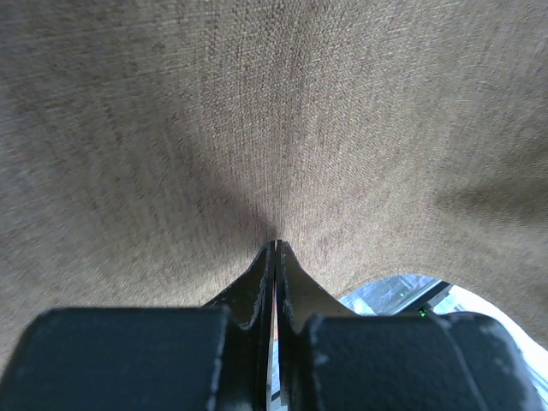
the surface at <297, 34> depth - 9.5 centimeters
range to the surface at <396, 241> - 23.1 centimeters
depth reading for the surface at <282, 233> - 15.5 centimeters
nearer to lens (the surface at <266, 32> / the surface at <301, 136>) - the surface at <266, 32>
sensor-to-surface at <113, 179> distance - 9.2 centimeters
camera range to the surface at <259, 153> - 11.7 centimeters
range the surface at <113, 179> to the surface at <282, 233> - 8.1 centimeters
